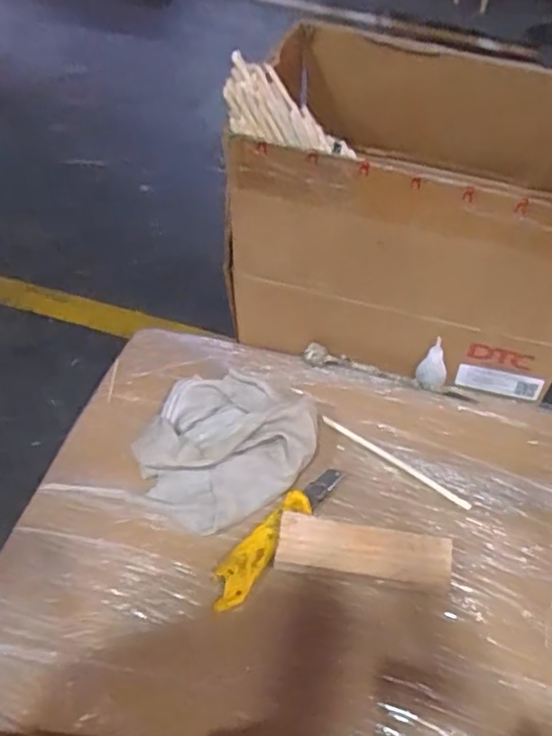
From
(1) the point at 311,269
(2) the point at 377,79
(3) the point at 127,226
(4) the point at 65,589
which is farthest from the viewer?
(3) the point at 127,226

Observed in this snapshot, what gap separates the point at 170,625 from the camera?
54.6cm

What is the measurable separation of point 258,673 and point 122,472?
0.258 meters

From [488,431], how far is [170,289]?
1.819m

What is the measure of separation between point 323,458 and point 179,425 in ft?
0.501

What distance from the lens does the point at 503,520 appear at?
593 mm

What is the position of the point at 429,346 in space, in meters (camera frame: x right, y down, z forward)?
(0.176, -0.023, 0.698)

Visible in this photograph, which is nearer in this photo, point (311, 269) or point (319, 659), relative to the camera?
point (319, 659)

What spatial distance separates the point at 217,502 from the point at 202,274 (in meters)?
1.829

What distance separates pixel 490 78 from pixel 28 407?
1.422 m

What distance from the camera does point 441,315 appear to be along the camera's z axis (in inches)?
26.37

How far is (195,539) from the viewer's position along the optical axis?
59.8 cm

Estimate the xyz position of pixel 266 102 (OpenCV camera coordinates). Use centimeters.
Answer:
(-0.5, -25.3, 65.8)

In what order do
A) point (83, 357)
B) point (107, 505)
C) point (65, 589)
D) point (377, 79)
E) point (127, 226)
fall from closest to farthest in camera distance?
point (65, 589), point (107, 505), point (377, 79), point (83, 357), point (127, 226)

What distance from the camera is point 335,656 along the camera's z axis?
50.5 cm

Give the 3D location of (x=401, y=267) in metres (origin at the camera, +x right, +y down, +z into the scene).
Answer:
(0.133, -0.102, 0.657)

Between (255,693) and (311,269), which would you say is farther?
(311,269)

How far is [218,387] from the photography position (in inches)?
26.37

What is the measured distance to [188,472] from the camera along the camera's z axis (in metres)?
0.630

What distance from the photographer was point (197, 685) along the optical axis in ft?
1.652

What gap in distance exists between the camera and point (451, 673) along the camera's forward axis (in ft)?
1.601

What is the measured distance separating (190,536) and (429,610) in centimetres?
24.2

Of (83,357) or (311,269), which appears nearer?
(311,269)
